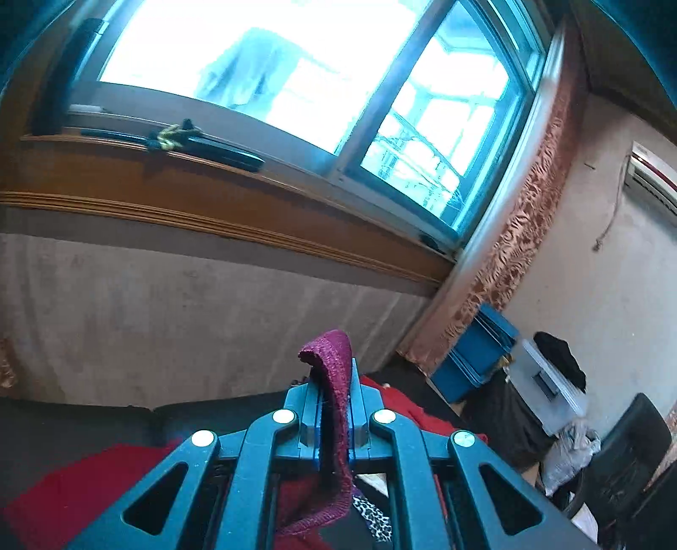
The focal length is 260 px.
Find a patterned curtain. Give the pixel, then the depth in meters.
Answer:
(521, 237), 0.764 meters

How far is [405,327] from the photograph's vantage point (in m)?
1.045

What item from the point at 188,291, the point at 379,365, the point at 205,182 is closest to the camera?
the point at 205,182

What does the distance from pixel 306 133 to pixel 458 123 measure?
0.572 meters

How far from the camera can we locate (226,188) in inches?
15.81

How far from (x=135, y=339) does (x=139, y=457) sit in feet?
0.874

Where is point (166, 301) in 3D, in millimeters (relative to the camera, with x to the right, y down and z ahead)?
(-337, 18, 451)

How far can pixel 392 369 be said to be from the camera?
105.4 cm

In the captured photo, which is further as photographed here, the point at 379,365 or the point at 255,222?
the point at 379,365

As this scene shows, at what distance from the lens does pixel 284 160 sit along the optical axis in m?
0.475

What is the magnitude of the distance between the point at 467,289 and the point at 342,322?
44.3 centimetres

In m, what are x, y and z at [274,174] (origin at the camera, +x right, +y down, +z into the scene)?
(-0.113, -0.229, 0.461)

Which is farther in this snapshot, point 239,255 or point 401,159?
point 401,159

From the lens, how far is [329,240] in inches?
23.08

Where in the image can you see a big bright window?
(296,72)

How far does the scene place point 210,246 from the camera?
446 mm

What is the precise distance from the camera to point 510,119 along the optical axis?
722mm

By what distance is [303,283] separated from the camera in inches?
24.45

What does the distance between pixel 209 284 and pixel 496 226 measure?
0.858 m
